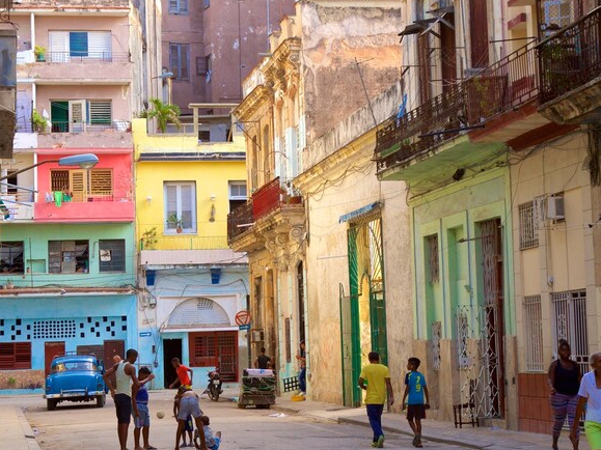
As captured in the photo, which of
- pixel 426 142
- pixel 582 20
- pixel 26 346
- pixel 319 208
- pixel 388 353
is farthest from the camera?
pixel 26 346

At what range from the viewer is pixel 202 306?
58.2m

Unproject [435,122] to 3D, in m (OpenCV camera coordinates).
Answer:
(2.47, -1.87, 25.04)

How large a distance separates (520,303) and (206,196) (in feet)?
119

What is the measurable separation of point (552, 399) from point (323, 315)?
18.5 meters

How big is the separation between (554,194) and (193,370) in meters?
36.7

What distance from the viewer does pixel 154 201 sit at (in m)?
58.6

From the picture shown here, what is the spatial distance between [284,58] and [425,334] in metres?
14.0

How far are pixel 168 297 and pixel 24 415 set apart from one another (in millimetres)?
20868

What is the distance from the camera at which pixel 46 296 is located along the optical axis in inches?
2219

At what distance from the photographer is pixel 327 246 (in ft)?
122

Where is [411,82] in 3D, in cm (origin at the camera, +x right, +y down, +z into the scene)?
(238, -307, 2938)

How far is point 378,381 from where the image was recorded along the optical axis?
69.2 feet

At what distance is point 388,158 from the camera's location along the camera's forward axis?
27451 millimetres

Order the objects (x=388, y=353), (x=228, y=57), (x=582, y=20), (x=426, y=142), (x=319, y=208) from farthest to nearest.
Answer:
(x=228, y=57) > (x=319, y=208) > (x=388, y=353) > (x=426, y=142) > (x=582, y=20)

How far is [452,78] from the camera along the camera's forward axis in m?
26.9

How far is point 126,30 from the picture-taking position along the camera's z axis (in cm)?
5688

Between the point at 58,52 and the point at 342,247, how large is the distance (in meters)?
24.9

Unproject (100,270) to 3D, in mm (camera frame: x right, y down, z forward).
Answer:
(-8461, 1907, 57513)

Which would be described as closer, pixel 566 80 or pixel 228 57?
pixel 566 80

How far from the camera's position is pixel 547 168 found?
22362mm

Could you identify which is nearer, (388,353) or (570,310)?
(570,310)

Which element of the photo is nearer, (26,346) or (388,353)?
(388,353)
